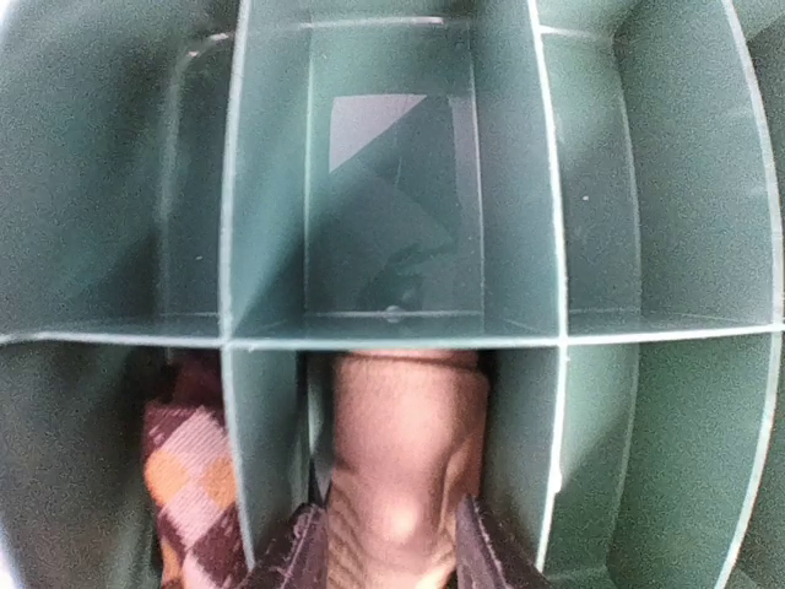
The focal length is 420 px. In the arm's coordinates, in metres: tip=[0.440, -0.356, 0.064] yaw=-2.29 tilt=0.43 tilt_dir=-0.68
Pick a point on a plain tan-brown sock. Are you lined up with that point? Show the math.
Plain tan-brown sock: pixel (405, 419)
Spot straight below the gripper: (392, 518)
Offset right in the picture ≈ 0.002 m
Offset up in the picture ≈ 0.026 m
Picture right, in the arm's axes = (cos(yaw), sin(yaw)) = (cos(-2.29), sin(-2.29)) = (-0.659, -0.752)
Picture up, in the arm's axes = (-sin(yaw), cos(yaw)) = (0.752, -0.659)
Move = offset right × picture right + offset up × picture up = 0.002 × (-0.659, -0.752) + 0.026 × (0.752, -0.659) = (0.018, -0.019) m
New position = tip + move = (0.440, -0.356) + (0.018, -0.019) = (0.458, -0.375) m
Length of the move = √(0.018² + (-0.019)²) = 0.026 m
Lined up (within 0.02 m)? 0.026 ≥ 0.02, so no
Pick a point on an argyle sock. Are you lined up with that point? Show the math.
Argyle sock: pixel (190, 480)
Spot straight below the gripper: (392, 518)
Offset right in the picture ≈ -0.049 m
Offset up in the picture ≈ 0.009 m
Picture right, in the arm's axes = (cos(yaw), sin(yaw)) = (cos(-2.29), sin(-2.29)) = (-0.659, -0.752)
Picture up, in the arm's axes = (-sin(yaw), cos(yaw)) = (0.752, -0.659)
Move = offset right × picture right + offset up × picture up = -0.049 × (-0.659, -0.752) + 0.009 × (0.752, -0.659) = (0.039, 0.031) m
New position = tip + move = (0.440, -0.356) + (0.039, 0.031) = (0.479, -0.325) m
Length of the move = √(0.039² + 0.031²) = 0.050 m
Lined up (within 0.02 m)? 0.050 ≥ 0.02, so no
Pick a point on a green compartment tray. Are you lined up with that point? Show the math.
Green compartment tray: pixel (112, 184)
Spot straight below the gripper: (392, 518)
Offset right in the picture ≈ -0.083 m
Offset up in the picture ≈ 0.089 m
Picture right, in the arm's axes = (cos(yaw), sin(yaw)) = (cos(-2.29), sin(-2.29)) = (-0.659, -0.752)
Picture up, in the arm's axes = (-sin(yaw), cos(yaw)) = (0.752, -0.659)
Move = offset right × picture right + offset up × picture up = -0.083 × (-0.659, -0.752) + 0.089 × (0.752, -0.659) = (0.122, 0.004) m
New position = tip + move = (0.440, -0.356) + (0.122, 0.004) = (0.562, -0.352) m
Length of the move = √(0.122² + 0.004²) = 0.122 m
Lined up (within 0.02 m)? 0.122 ≥ 0.02, so no
